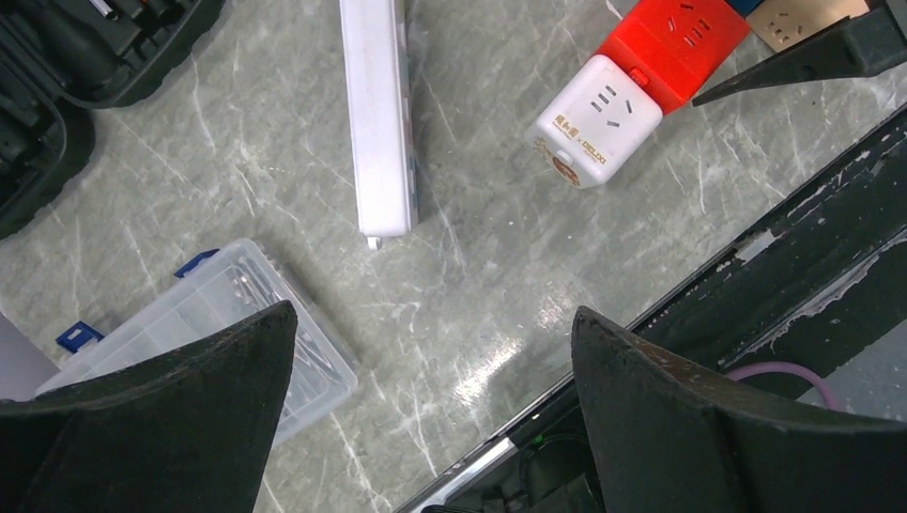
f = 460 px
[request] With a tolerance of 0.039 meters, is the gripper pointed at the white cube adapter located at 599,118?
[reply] Nope.
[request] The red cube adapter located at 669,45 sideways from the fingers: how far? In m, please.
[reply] Right 0.127 meters.
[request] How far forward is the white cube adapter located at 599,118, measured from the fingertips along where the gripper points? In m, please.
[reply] 0.155 meters.
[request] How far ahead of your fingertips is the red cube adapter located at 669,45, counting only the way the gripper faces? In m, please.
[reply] 0.178 meters.
